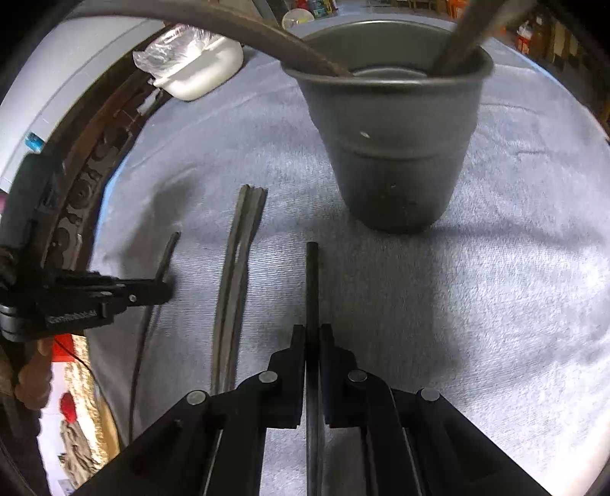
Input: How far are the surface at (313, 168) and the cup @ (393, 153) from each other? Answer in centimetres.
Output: I get 10.5 cm.
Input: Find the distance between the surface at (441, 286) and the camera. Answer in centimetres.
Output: The camera is 11.5 cm from the surface at (441, 286).
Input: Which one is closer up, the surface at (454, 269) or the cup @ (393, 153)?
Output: The cup @ (393, 153) is closer.
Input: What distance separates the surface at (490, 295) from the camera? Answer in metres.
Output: Roughly 0.103 m from the viewpoint.
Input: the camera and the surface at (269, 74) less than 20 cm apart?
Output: no
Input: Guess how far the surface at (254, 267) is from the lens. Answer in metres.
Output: About 0.154 m.
